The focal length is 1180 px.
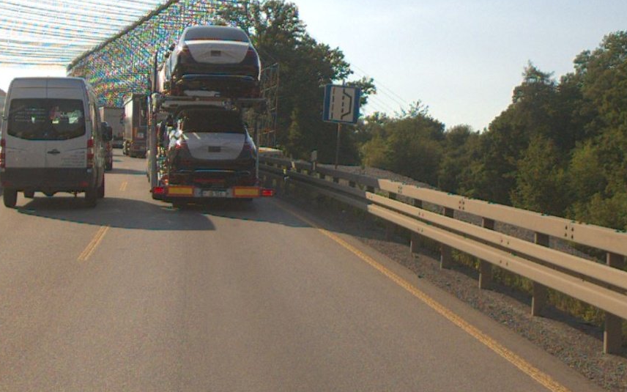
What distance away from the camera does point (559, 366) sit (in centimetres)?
837

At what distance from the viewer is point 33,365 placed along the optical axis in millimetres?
7841

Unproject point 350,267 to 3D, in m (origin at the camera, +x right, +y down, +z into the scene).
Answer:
(0.44, 0.82, 14.32)

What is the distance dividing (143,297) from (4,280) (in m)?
2.03

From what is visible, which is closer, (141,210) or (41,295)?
(41,295)

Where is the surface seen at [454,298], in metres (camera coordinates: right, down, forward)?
(1.39, 0.96, 11.88)

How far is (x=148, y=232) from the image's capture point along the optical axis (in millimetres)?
18398

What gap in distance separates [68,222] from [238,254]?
598 centimetres

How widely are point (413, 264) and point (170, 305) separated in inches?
194

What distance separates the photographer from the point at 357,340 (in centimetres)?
923

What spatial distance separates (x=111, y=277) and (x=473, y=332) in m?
4.61

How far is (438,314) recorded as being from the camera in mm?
10727

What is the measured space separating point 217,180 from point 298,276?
501 inches

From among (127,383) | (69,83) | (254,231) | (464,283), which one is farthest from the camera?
(69,83)

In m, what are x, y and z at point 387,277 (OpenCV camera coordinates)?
(0.83, 0.87, 13.56)

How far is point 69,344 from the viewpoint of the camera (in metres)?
8.62

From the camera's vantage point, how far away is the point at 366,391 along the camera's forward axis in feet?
24.3

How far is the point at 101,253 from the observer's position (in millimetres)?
15271

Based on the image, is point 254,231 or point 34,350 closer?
point 34,350

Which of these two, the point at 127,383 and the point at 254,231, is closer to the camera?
the point at 127,383

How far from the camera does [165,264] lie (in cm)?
1412

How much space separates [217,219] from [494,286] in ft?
30.3

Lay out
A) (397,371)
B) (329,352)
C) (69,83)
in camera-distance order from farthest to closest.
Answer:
(69,83)
(329,352)
(397,371)
